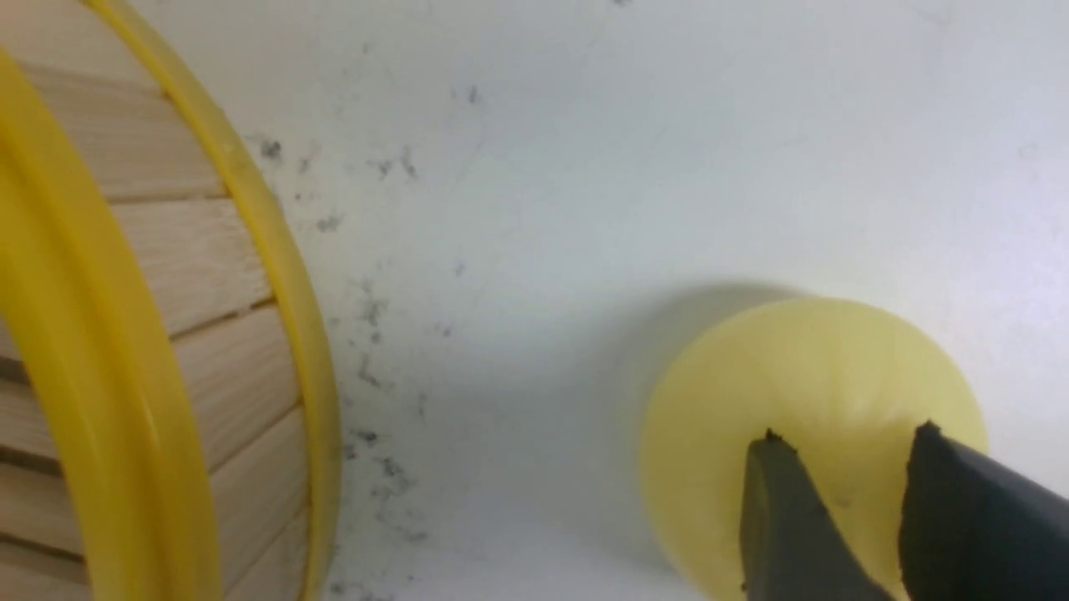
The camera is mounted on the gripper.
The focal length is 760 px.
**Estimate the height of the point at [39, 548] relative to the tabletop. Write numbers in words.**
twenty-eight millimetres

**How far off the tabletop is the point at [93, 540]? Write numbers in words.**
sixty-six millimetres

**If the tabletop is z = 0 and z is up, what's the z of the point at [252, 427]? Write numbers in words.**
thirty-eight millimetres

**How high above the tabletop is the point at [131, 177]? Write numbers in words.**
forty-one millimetres

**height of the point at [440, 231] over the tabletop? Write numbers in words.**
zero millimetres

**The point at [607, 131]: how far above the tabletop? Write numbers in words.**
zero millimetres

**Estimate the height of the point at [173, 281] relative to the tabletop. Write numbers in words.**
forty-three millimetres

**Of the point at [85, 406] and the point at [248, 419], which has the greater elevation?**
the point at [85, 406]

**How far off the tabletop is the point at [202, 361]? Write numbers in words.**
forty-four millimetres

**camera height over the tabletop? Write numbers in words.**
one hundred forty-two millimetres

